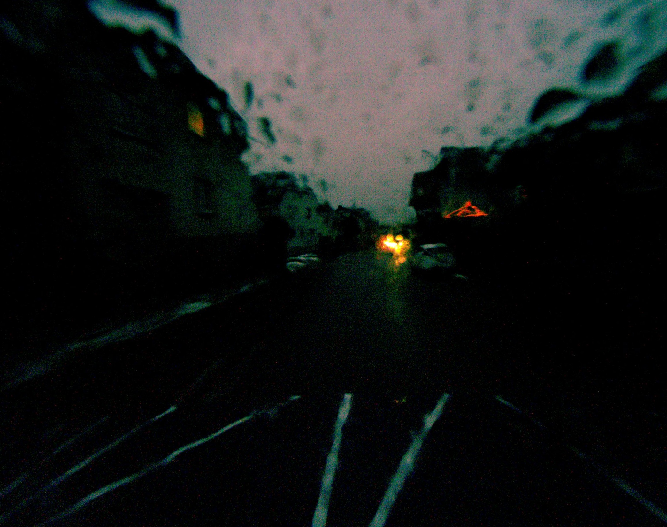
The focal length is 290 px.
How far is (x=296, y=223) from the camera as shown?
35.6 metres

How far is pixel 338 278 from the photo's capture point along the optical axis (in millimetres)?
14341

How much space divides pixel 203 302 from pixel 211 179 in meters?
6.53

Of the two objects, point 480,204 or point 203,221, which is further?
point 480,204

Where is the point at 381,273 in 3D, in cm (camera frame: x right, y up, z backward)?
(283, -58, -1718)

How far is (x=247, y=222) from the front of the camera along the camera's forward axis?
675 inches

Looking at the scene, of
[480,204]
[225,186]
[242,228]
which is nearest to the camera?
[225,186]

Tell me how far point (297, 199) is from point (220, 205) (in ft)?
75.6

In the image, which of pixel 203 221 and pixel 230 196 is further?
pixel 230 196

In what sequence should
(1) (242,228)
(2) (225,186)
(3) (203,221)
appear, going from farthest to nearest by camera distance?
(1) (242,228), (2) (225,186), (3) (203,221)

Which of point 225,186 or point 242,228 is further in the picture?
point 242,228

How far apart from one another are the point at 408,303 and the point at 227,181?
10.8 metres

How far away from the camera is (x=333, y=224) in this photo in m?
57.0

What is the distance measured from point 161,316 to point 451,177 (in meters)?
33.0

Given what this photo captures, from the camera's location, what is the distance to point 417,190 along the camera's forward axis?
153 ft

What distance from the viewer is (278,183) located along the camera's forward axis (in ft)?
116

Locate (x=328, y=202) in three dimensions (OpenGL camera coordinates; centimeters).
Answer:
(-97, 1311, -6273)

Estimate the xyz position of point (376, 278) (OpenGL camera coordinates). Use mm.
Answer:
(2144, -760, -14412)

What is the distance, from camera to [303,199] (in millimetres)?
36975

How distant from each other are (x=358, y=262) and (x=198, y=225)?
18.0 m

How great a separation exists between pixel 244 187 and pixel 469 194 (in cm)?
2219

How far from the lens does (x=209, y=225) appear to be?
40.1 feet

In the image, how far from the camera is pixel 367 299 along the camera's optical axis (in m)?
9.27
